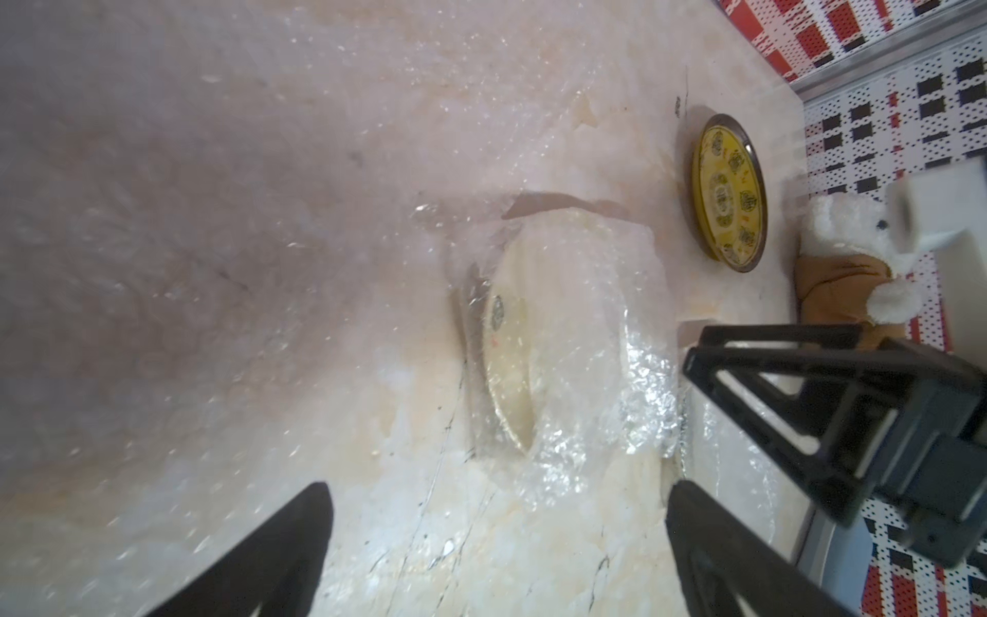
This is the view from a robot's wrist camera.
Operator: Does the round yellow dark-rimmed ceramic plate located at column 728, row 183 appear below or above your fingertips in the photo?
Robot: Above.
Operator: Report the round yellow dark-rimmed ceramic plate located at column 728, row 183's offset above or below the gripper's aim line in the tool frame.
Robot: Up: 0.029 m.
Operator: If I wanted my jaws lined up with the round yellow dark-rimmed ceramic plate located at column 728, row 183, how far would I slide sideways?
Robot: Right: 0.250 m.
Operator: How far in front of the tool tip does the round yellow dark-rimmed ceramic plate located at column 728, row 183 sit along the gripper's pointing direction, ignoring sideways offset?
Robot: 0.328 m.
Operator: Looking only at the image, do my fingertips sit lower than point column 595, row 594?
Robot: No.
